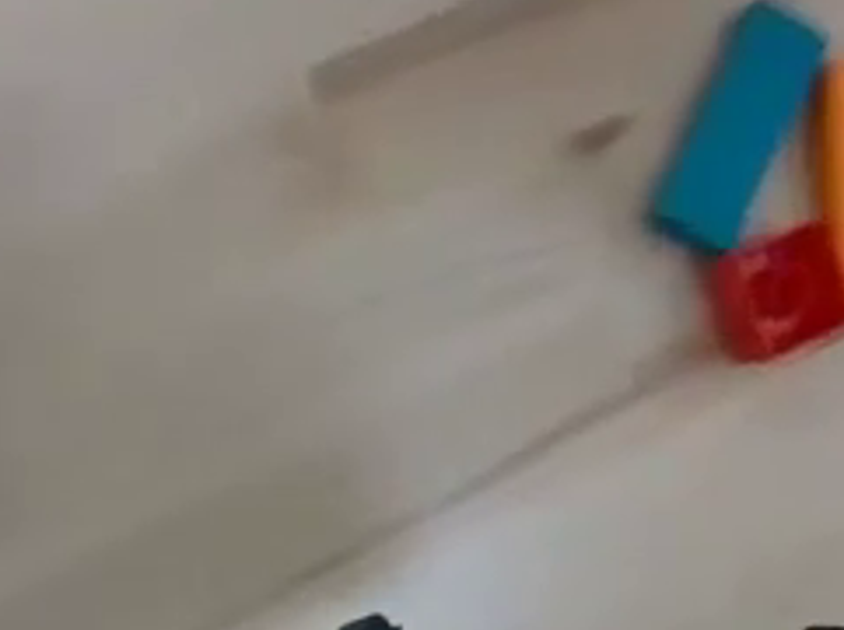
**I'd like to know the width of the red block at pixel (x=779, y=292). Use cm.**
approximately 3.7 cm

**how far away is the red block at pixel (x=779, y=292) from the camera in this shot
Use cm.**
approximately 31.6 cm

